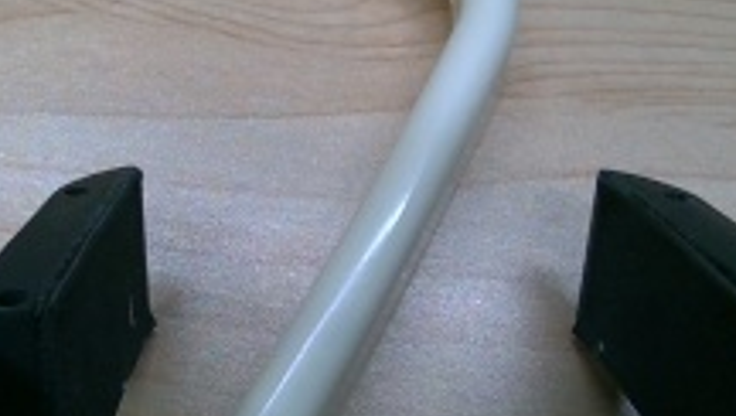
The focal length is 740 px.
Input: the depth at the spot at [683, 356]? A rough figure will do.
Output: The camera is separated from the spot at [683, 356] by 73 mm.
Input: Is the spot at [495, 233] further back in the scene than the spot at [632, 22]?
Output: no
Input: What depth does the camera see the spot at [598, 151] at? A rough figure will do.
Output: Along the camera's viewing axis, the spot at [598, 151] is 125 mm out.
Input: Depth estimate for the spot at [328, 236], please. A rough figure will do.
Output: The camera sees the spot at [328, 236] at a depth of 114 mm.
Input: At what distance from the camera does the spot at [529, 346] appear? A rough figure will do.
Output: The depth of the spot at [529, 346] is 109 mm.
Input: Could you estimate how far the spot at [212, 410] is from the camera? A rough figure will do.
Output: The spot at [212, 410] lies at roughly 100 mm from the camera.
